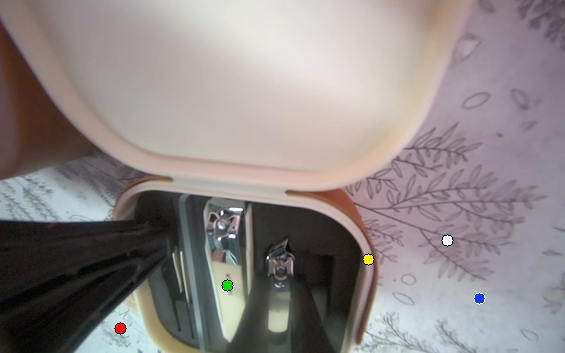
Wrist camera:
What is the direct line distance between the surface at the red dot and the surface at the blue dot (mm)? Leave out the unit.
223
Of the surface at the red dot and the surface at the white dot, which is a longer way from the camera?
surface at the red dot
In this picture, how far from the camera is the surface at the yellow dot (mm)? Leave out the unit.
70
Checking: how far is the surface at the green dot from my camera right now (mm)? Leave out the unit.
94
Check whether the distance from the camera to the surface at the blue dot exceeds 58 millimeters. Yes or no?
yes
